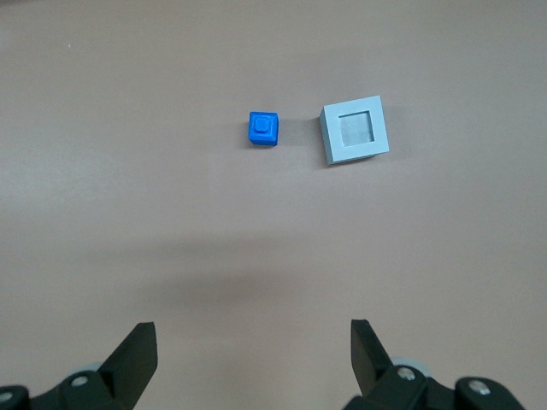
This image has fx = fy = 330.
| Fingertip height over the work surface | 45 cm |
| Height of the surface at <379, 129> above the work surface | 7 cm |
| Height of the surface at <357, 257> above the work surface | 0 cm |
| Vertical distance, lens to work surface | 61 cm |
